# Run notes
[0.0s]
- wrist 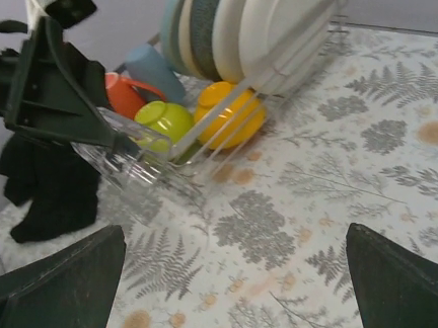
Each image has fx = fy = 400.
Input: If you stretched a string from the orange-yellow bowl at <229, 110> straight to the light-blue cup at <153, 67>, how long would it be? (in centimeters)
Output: ~19.6 centimeters
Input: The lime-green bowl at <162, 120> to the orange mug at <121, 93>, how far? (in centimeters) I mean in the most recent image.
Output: ~9.7 centimeters
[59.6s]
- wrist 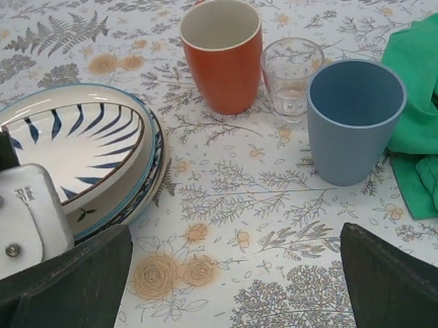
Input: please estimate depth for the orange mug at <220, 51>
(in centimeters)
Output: ~37.1 centimeters
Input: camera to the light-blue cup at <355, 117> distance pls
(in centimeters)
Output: ~37.3 centimeters
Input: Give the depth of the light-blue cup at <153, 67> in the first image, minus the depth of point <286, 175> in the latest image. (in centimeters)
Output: 27.1 centimeters
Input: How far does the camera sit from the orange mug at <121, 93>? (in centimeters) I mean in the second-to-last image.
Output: ~64.9 centimeters
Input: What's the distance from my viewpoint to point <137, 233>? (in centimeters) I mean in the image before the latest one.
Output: ~57.3 centimeters
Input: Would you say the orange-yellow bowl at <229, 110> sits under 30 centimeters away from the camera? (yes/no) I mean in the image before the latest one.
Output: no
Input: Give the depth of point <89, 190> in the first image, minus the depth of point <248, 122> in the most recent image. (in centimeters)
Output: 22.2 centimeters
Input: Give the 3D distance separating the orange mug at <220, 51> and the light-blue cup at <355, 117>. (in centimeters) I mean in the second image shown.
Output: ~14.1 centimeters
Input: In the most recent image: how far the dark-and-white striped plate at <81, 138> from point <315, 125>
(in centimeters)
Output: ~24.0 centimeters
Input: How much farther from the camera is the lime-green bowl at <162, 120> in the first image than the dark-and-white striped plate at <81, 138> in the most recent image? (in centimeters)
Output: 18.2 centimeters
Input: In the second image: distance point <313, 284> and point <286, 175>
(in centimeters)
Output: ~11.5 centimeters
